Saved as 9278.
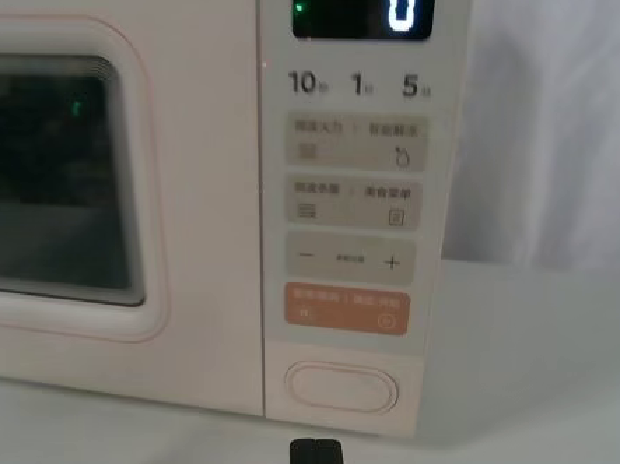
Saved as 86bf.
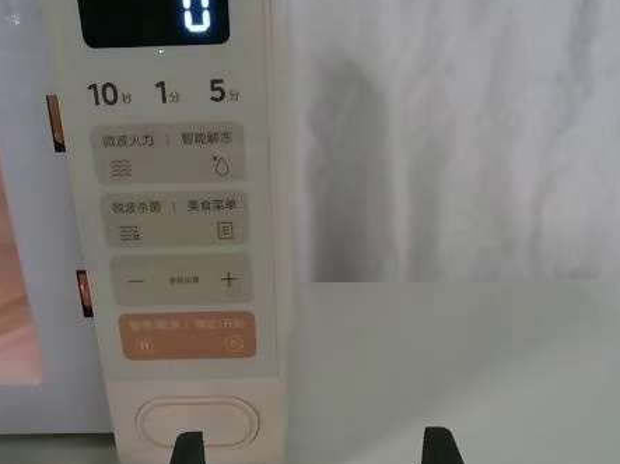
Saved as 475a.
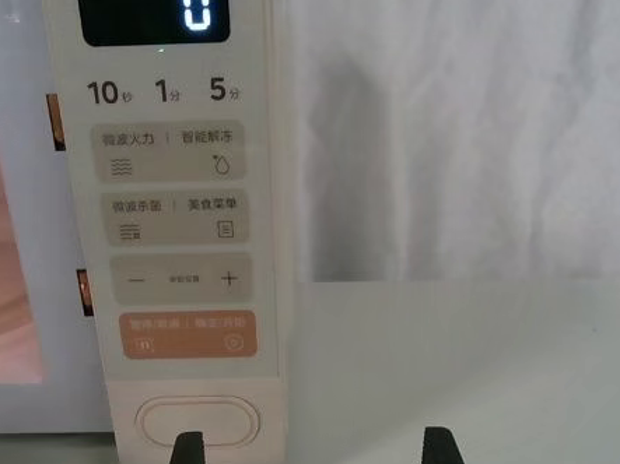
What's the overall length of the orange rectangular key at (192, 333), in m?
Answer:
0.059
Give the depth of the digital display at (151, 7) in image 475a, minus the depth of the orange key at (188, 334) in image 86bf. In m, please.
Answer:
-0.048
